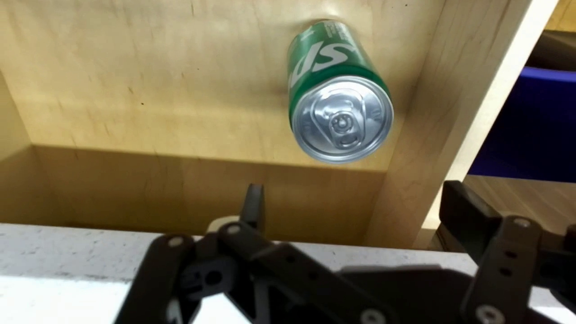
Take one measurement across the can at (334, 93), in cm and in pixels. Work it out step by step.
Actual size ≈ 5.2 cm
Opposite edges: (289, 122), (374, 68)
Size in pixels = √((374 − 289)² + (122 − 68)²) = 101 px
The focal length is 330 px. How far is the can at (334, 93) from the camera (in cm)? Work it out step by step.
Depth = focal length × actual size / size in pixels = 330 × 5.2 / 101 = 17.0 cm
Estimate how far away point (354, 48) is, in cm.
19.2
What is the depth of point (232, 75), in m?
0.27
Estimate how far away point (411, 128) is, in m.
0.28
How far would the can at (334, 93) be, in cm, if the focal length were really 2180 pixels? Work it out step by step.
Depth = focal length × actual size / size in pixels = 2180 × 5.2 / 101 = 112.2 cm
